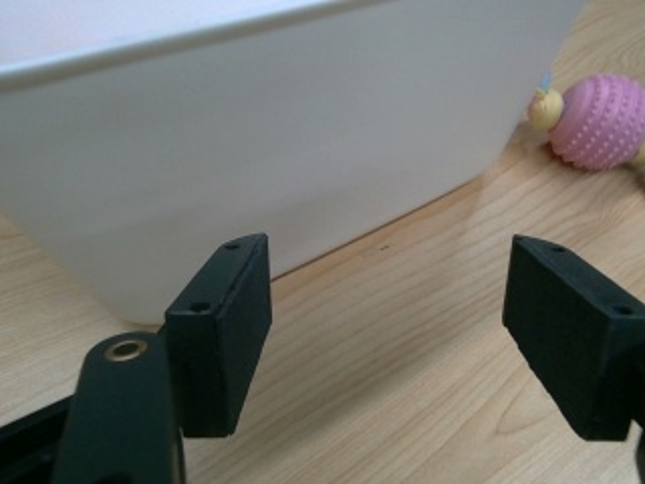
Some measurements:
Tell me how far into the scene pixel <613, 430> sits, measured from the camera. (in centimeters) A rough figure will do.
About 7 cm.

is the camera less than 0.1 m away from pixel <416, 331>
No.

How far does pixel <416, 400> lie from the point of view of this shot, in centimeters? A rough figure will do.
About 20 cm.

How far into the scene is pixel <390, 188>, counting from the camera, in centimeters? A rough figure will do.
About 21 cm.

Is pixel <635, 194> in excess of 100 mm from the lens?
Yes.

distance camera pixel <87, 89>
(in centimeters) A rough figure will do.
About 10 cm.

